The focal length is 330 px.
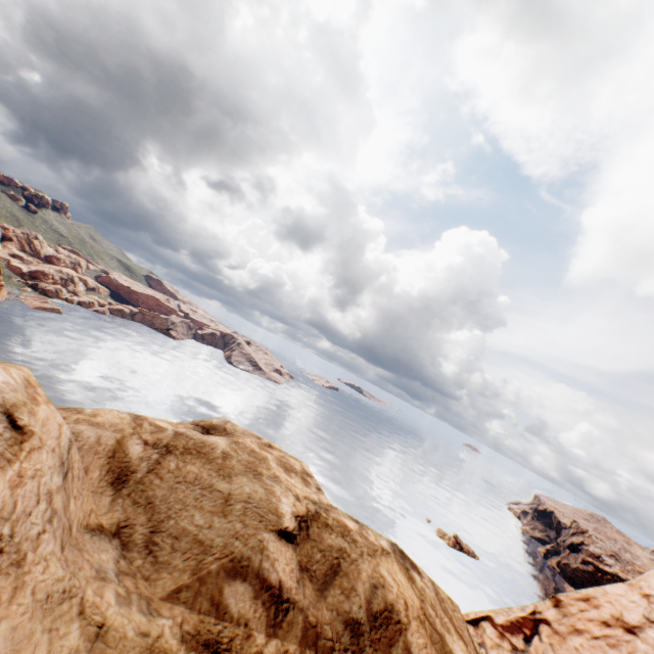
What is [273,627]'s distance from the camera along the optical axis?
2857 millimetres

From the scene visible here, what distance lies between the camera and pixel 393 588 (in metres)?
3.56

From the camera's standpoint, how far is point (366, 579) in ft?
11.5

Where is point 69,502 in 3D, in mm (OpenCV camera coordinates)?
(-2158, 1472, 2746)

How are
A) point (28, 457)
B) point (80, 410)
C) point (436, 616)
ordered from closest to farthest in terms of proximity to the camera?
point (28, 457)
point (436, 616)
point (80, 410)

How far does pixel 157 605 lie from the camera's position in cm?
268

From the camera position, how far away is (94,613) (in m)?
2.22

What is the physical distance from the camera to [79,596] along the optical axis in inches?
87.9

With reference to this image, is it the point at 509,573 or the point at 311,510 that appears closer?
the point at 311,510

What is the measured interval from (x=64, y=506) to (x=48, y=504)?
219 millimetres

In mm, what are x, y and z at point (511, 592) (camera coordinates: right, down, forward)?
(39308, 56512, 69688)

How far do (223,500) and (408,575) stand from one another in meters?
2.37

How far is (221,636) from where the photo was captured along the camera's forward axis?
2.65 m

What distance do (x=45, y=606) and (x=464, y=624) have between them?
13.9ft

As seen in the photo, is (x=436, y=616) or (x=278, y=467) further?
(x=278, y=467)

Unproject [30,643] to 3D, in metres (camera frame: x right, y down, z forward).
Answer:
(-1.65, 1.76, 1.82)

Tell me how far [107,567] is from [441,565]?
82.7 metres

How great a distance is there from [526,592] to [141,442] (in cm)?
10162

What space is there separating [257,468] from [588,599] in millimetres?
68658

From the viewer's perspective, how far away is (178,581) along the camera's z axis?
9.46 feet

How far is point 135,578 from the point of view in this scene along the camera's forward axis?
277 cm

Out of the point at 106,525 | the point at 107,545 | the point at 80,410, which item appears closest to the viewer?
the point at 107,545
